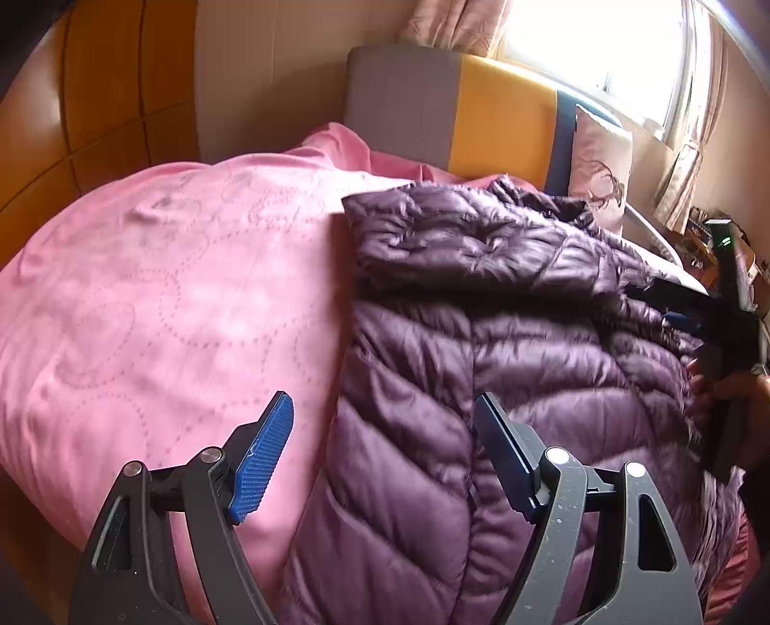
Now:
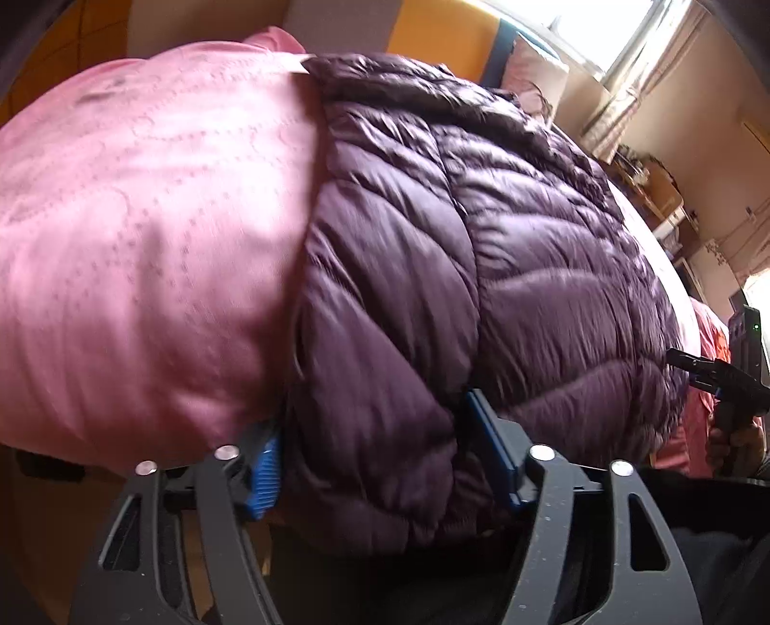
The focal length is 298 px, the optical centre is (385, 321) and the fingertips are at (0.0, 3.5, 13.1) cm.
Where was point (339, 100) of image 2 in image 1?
[362, 298]
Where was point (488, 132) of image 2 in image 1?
[549, 309]
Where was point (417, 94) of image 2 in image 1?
[458, 276]
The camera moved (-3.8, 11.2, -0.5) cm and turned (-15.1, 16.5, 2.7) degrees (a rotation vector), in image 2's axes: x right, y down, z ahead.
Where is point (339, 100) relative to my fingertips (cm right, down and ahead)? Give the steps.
Same point in image 1: (362, 298)
Lens distortion: too large to triangulate
Depth ≈ 19.7 cm
Right of the camera ≈ -3.9 cm
Down from the camera ≈ -18.7 cm
Offset = (right, down, depth) - fingertips = (-3.9, -18.7, 19.7) - (0.0, 3.5, 13.1) = (-3.9, -22.2, 6.6) cm
Would the fingertips close on that exact spot? no
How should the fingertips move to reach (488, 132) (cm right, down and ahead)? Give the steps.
Same point in image 1: (549, 309)
Lens distortion: too large to triangulate
Depth ≈ 23.9 cm
Right of the camera ≈ 10.3 cm
Down from the camera ≈ -18.8 cm
Offset = (right, down, depth) - fingertips = (10.3, -18.8, 23.9) - (0.0, 3.5, 13.1) = (10.3, -22.3, 10.8) cm
Would the fingertips close on that exact spot? no
